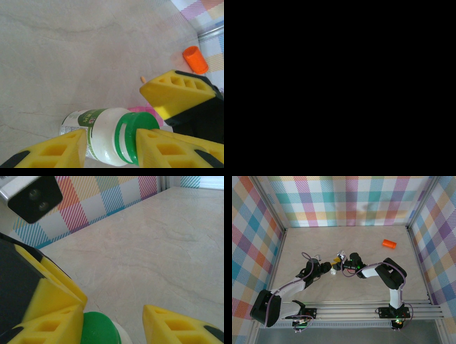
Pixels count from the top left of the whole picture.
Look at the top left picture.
**whats the distance to the small white bottle at pixel <105, 134> from the gripper fingers
[a] 2 cm [b] 1 cm**
a

